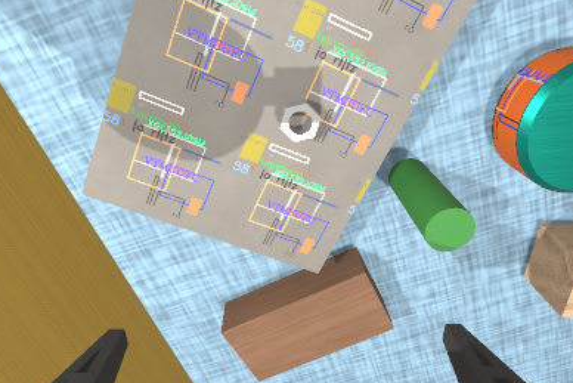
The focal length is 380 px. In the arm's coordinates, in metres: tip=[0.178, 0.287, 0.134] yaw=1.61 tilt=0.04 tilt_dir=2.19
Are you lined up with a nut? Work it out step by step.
Nut: pixel (307, 127)
Spot straight below the gripper: (276, 141)
Gap right in the picture ≈ 0.017 m
Gap up in the picture ≈ 0.009 m
Picture right, in the arm's axes = (cos(yaw), sin(yaw)) = (cos(1.61), sin(1.61)) = (-0.039, 0.999)
Picture up, in the arm's axes = (-sin(yaw), cos(yaw)) = (-0.999, -0.039)
Move = gap right * picture right + gap up * picture up = 0.017 * (-0.039, 0.999) + 0.009 * (-0.999, -0.039) = (-0.010, 0.017) m
Goal = tip + move = (0.178, 0.287) + (-0.010, 0.017) = (0.168, 0.304) m
Distance to move = sqrt((-0.010)^2 + 0.017^2) = 0.01972 m
Lined up (within 0.02 m)? 0.01972 < 0.02, so yes
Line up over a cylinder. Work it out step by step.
Cylinder: pixel (431, 206)
Spot straight below the gripper: (276, 141)
Gap right in the picture ≈ 0.083 m
Gap up in the picture ≈ -0.028 m
Picture right, in the arm's axes = (cos(yaw), sin(yaw)) = (cos(1.61), sin(1.61)) = (-0.039, 0.999)
Picture up, in the arm's axes = (-sin(yaw), cos(yaw)) = (-0.999, -0.039)
Move = gap right * picture right + gap up * picture up = 0.083 * (-0.039, 0.999) + (-0.028) * (-0.999, -0.039) = (0.025, 0.084) m
Goal = tip + move = (0.178, 0.287) + (0.025, 0.084) = (0.203, 0.371) m
Distance to move = sqrt(0.025^2 + 0.084^2) = 0.088 m
Lined up before moving (within 0.02 m)? 0.088 >= 0.02, so no
